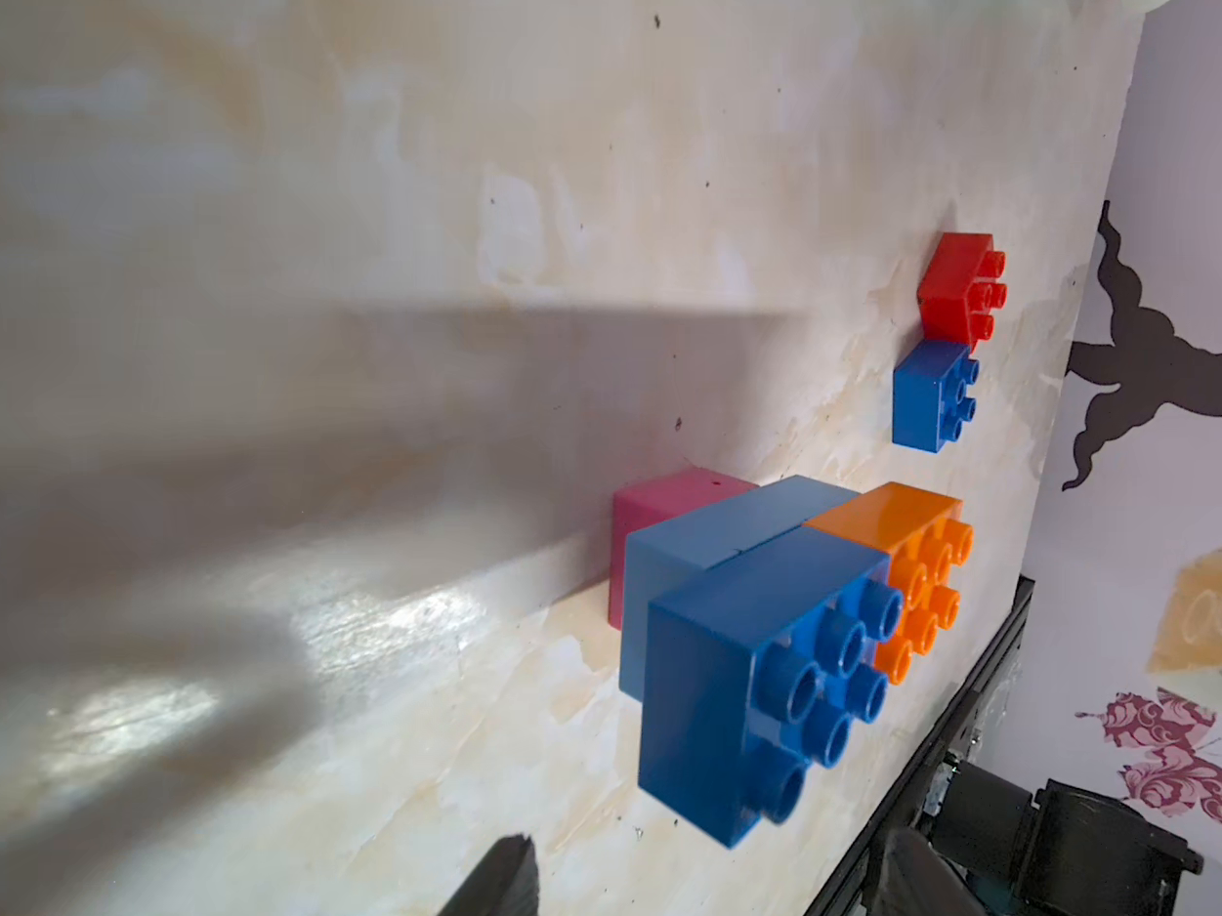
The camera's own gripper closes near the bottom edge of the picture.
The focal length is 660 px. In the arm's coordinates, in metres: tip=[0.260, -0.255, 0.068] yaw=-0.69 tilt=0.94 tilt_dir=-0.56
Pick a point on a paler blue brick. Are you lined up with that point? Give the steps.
Paler blue brick: pixel (720, 542)
Going straight down, the gripper lands at: (472, 725)
Gap right in the picture ≈ 0.034 m
Gap up in the picture ≈ 0.032 m
Picture right, in the arm's axes = (cos(yaw), sin(yaw)) = (cos(-0.69), sin(-0.69)) = (0.771, -0.637)
Picture up, in the arm's axes = (-sin(yaw), cos(yaw)) = (0.637, 0.771)
Move = gap right × picture right + gap up × picture up = 0.034 × (0.771, -0.637) + 0.032 × (0.637, 0.771) = (0.047, 0.003) m
Target = tip + move = (0.260, -0.255) + (0.047, 0.003) = (0.307, -0.252) m
Distance to move = √(0.047² + 0.003²) = 0.047 m
Lined up (within 0.02 m)? 0.047 ≥ 0.02, so no
